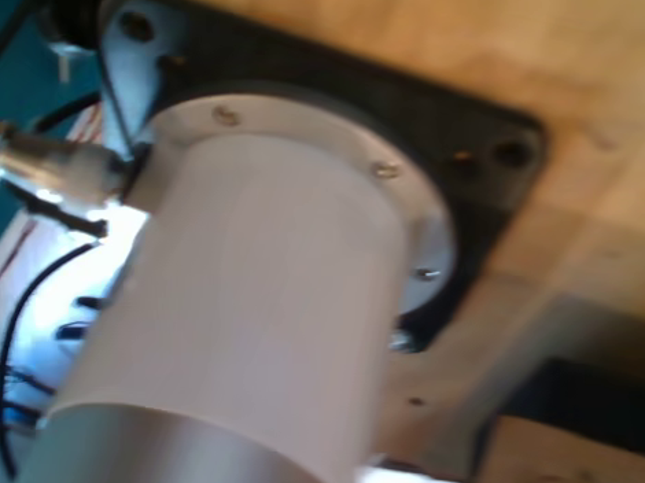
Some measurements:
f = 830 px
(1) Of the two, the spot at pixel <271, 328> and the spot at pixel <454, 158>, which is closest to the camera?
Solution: The spot at pixel <271, 328>.
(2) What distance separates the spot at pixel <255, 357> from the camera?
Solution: 8.7 in.
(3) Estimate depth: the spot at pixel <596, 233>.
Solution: 11.6 in.
